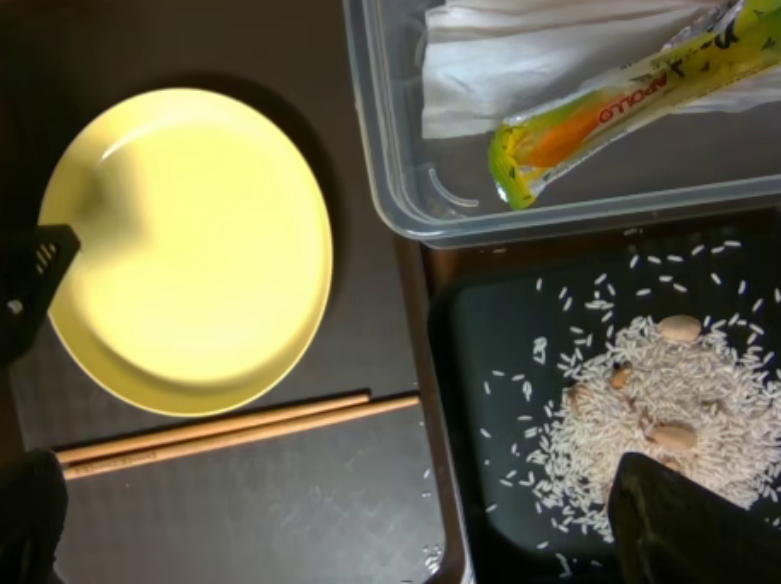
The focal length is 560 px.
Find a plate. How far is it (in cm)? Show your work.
Location: (185, 195)
Edge pixels: (170, 89), (204, 413)
Span in the image = √((204 − 170)² + (413 − 89)²) = 326 px
Actual span ≈ 19.0 cm
Depth = focal length × actual span / span in the image = 560 × 19.0 / 326 = 32.6 cm
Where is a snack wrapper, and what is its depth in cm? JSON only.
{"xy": [754, 36], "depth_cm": 22.7}
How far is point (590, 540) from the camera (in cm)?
28.5
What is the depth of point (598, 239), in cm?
27.6
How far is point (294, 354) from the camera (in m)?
0.314
